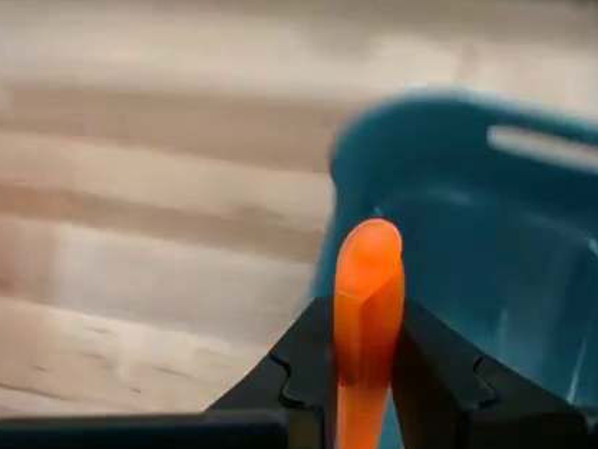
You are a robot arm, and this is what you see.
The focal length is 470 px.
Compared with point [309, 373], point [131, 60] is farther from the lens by 18cm.
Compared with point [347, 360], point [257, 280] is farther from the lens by 15cm.
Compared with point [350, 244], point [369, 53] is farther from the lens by 15cm.
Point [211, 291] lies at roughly 24cm from the camera.
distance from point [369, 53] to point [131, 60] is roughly 13cm
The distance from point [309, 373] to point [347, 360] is 2cm.
